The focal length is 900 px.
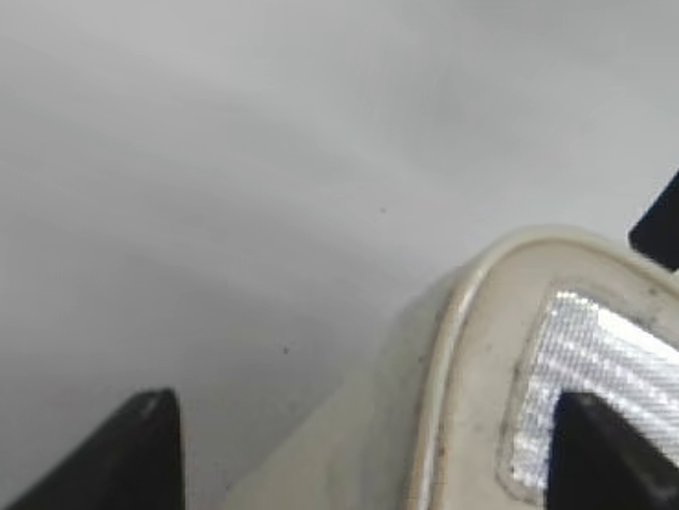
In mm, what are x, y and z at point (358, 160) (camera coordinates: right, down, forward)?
(7, -37, 346)

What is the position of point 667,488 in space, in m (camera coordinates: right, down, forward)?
(0.033, 0.023, 0.092)

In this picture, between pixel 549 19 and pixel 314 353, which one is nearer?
pixel 314 353

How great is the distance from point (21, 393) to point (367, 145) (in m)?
0.157

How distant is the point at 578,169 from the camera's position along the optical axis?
387mm

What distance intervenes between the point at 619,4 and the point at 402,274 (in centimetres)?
21.2

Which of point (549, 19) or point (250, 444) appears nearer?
point (250, 444)

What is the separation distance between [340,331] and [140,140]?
9.6 cm

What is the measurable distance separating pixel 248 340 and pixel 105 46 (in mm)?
120

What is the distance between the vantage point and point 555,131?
392mm

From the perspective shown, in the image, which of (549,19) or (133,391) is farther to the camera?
(549,19)

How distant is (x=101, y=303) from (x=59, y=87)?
80 mm

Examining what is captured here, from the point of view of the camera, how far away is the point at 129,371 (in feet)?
0.918

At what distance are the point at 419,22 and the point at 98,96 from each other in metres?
0.148

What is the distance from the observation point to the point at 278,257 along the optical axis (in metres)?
0.315

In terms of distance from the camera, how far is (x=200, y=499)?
10.68 inches

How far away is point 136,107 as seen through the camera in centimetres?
31.8

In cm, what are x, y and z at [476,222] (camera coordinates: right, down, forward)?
(5.4, -1.3, 35.4)

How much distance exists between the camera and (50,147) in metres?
0.300

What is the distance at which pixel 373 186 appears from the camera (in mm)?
344

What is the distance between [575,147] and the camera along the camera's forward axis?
1.287ft
